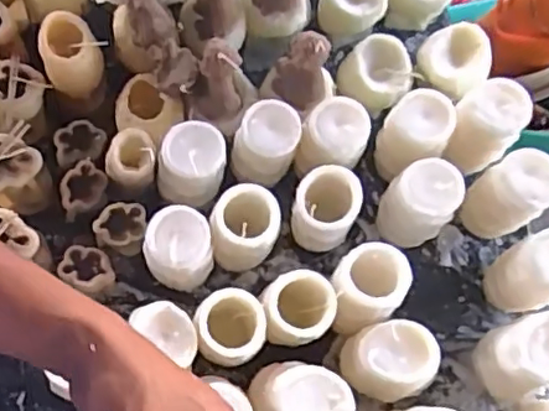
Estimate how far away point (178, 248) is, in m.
0.634
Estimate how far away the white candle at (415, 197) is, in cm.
69.3
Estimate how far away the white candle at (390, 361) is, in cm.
65.8
